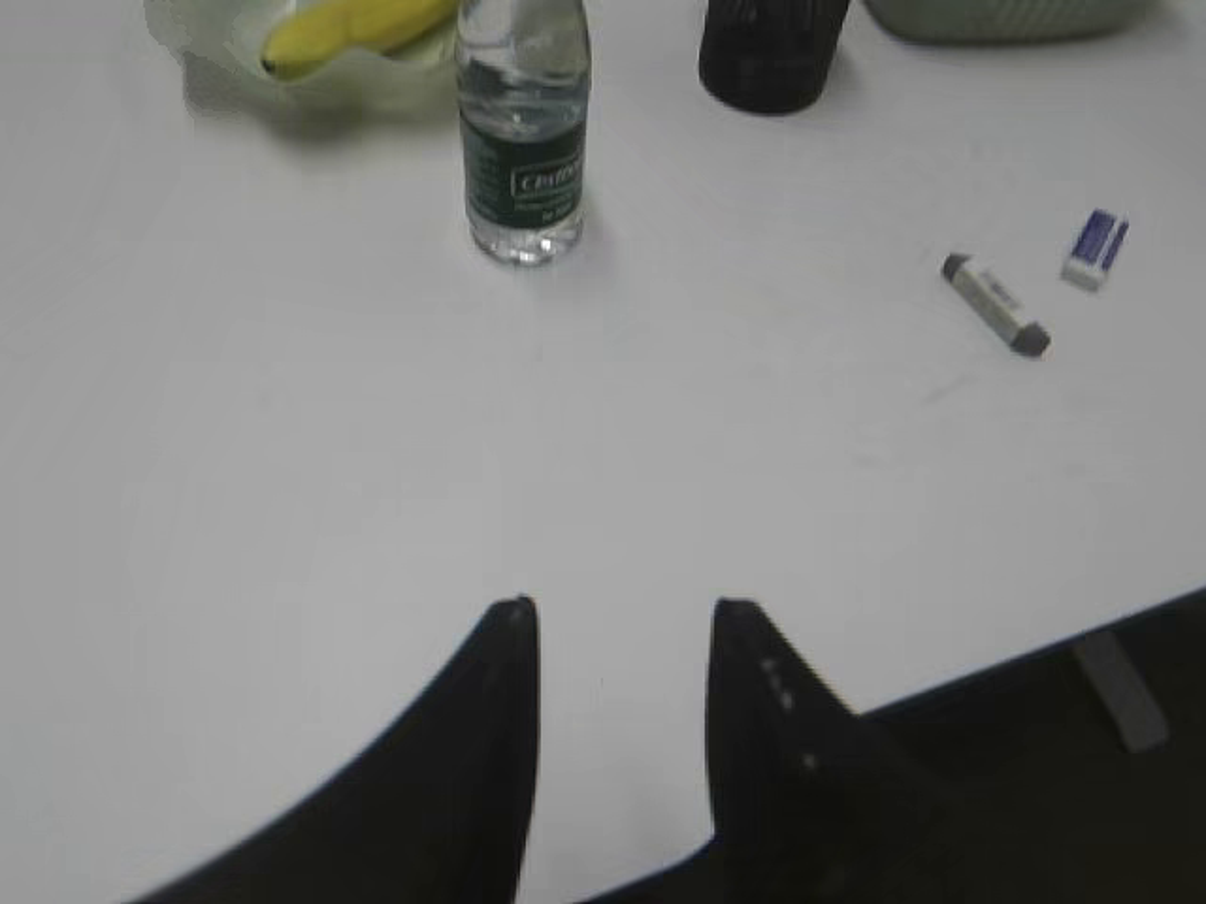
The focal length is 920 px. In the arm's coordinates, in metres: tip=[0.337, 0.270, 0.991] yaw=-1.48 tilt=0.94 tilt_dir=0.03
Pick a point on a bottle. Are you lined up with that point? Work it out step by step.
Bottle: at (521, 48)
Spot straight below the gripper: (550, 890)
Error right in the picture ≈ -0.029 m
Error up in the picture ≈ 0.291 m
Picture right, in the arm's axes = (cos(yaw), sin(yaw)) = (cos(-1.48), sin(-1.48)) = (0.091, -0.996)
Picture up, in the arm's axes = (-sin(yaw), cos(yaw)) = (0.996, 0.091)
Move = error right * picture right + error up * picture up = -0.029 * (0.091, -0.996) + 0.291 * (0.996, 0.091) = (0.287, 0.055) m
Target = tip + move = (0.337, 0.270) + (0.287, 0.055) = (0.624, 0.325) m
Distance to move = sqrt(0.287^2 + 0.055^2) = 0.292 m
Lined up (within 0.02 m)? 0.292 >= 0.02, so no
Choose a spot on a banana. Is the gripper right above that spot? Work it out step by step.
Banana: at (294, 32)
Spot straight below the gripper: (550, 890)
Error right in the picture ≈ -0.146 m
Error up in the picture ≈ 0.376 m
Picture right, in the arm's axes = (cos(yaw), sin(yaw)) = (cos(-1.48), sin(-1.48)) = (0.091, -0.996)
Picture up, in the arm's axes = (-sin(yaw), cos(yaw)) = (0.996, 0.091)
Move = error right * picture right + error up * picture up = -0.146 * (0.091, -0.996) + 0.376 * (0.996, 0.091) = (0.361, 0.180) m
Target = tip + move = (0.337, 0.270) + (0.361, 0.180) = (0.698, 0.450) m
Distance to move = sqrt(0.361^2 + 0.180^2) = 0.403 m
Lined up (within 0.02 m)? 0.403 >= 0.02, so no
